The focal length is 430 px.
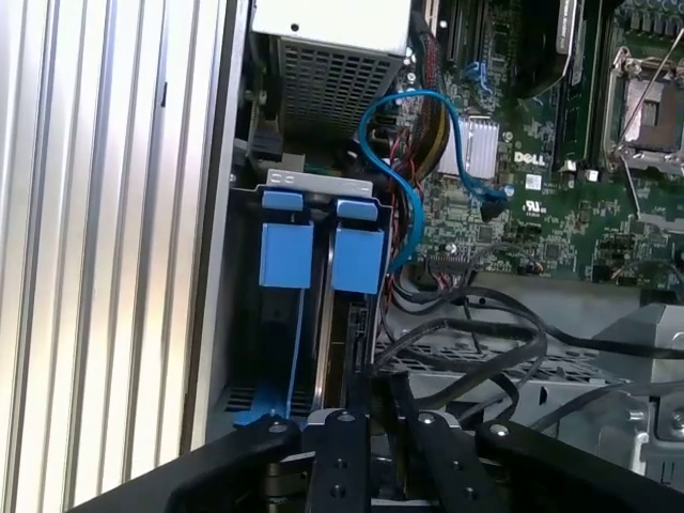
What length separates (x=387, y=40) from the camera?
169mm

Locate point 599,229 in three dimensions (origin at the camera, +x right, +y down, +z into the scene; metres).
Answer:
(0.211, -0.027, 0.344)

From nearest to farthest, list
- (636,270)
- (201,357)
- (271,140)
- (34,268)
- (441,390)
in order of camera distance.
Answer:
1. (201,357)
2. (271,140)
3. (441,390)
4. (34,268)
5. (636,270)

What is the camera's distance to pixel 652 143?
344mm

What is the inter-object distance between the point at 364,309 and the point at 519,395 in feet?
0.423

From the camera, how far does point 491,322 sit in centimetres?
34.1

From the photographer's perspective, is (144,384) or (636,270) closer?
(144,384)

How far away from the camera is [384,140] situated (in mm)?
291

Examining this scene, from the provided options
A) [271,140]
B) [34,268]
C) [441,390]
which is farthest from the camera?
[34,268]

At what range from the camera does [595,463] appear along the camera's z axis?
8.6cm

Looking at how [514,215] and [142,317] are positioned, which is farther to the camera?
[514,215]

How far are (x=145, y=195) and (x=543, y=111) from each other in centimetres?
31.2

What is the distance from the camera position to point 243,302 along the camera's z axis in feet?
1.007

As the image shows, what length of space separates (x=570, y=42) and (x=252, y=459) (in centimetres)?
29.6

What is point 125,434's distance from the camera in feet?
1.003

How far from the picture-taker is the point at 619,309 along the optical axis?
14.15 inches

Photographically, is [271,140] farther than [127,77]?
No

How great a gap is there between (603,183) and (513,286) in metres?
0.112

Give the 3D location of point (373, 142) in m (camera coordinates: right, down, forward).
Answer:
(0.022, -0.083, 0.293)

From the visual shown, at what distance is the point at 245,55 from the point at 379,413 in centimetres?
14.2

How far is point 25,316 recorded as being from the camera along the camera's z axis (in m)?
0.293

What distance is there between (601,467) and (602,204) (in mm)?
318

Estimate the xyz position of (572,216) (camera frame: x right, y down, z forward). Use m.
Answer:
(0.187, -0.037, 0.340)
